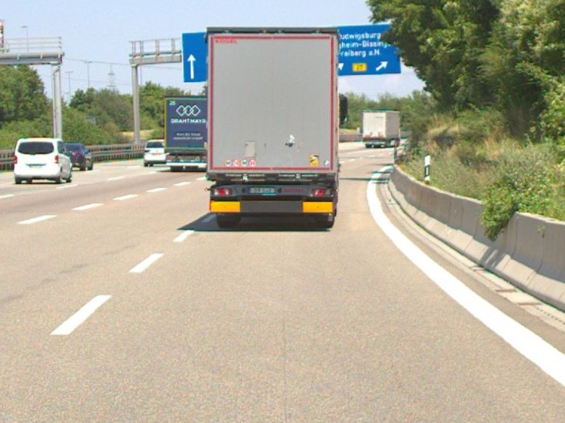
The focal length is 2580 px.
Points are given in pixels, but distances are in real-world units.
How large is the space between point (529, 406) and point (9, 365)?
446 cm

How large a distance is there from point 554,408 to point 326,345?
5066 mm

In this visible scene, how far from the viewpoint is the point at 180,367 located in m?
18.4

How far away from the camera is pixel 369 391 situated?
16650mm

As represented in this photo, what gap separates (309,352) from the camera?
1950 centimetres

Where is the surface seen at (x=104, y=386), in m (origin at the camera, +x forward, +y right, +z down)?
(16.89, -1.17, 1.14)

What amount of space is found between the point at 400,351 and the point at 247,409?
465cm

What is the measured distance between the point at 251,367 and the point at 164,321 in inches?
203

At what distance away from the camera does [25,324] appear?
2314cm

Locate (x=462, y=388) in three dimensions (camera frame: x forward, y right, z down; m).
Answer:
(16.75, 1.17, 1.14)

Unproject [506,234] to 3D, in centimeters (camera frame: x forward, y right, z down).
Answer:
(3741, 325, 34)

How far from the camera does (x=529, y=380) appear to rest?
1734 centimetres

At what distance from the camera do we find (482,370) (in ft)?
60.0

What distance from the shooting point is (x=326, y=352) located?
1952 centimetres

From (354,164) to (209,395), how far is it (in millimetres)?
33208

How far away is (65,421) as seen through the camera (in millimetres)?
14725

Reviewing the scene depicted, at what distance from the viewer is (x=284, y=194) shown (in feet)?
164

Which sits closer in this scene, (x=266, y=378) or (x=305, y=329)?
(x=266, y=378)

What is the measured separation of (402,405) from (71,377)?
2884mm
